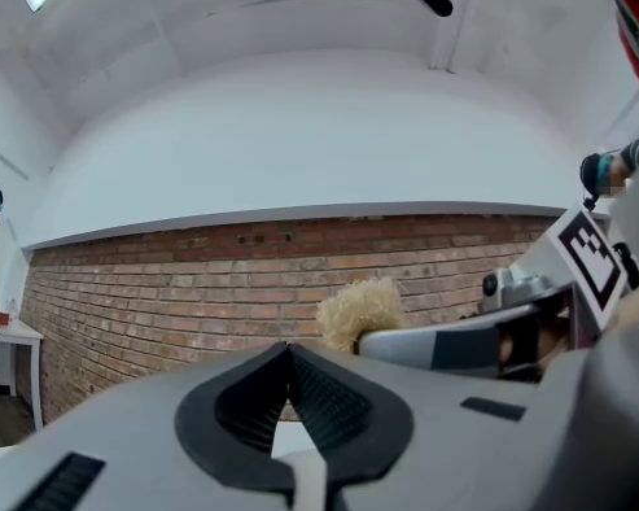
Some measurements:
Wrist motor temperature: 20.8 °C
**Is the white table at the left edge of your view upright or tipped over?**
Standing upright

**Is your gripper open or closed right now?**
My gripper is closed, with its black fingertips touching.

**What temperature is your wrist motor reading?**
My wrist motor is reading 20.8 °C.

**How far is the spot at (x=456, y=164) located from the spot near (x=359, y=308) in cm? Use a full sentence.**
A string stretched from the spot at (x=456, y=164) to the spot near (x=359, y=308) would measure 101.0cm.

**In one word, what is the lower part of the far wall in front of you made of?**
Brick

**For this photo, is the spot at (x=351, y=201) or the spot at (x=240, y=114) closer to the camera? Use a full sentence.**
From the camera's viewpoint, the closer of the spot at (x=351, y=201) and the spot at (x=240, y=114) is the spot at (x=351, y=201).

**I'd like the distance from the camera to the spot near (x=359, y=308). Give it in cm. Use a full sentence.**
Seen from the camera, the spot near (x=359, y=308) lies at a depth of 12.0cm.

